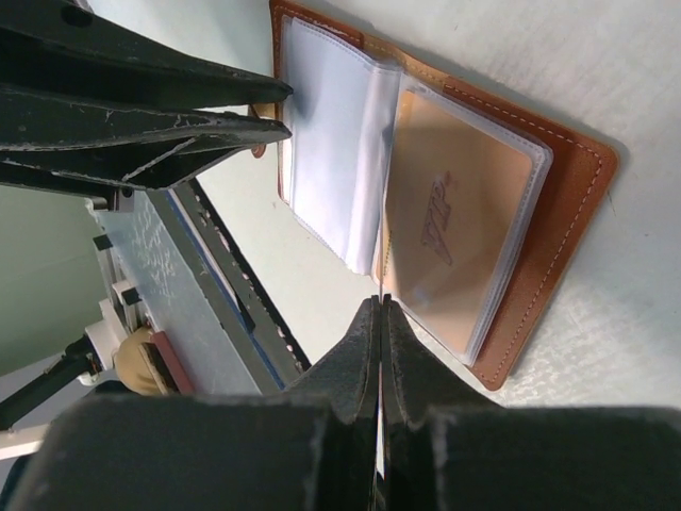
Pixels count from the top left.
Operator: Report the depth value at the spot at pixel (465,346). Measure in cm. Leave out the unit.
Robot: 16.9
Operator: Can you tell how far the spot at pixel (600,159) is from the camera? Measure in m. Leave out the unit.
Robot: 0.113
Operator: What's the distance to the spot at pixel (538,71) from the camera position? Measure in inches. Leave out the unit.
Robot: 4.7
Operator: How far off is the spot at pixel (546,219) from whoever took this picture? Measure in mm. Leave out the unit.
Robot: 131
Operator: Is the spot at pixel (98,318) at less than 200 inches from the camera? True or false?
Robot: True.
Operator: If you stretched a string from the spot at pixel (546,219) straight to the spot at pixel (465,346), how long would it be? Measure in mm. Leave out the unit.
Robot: 60
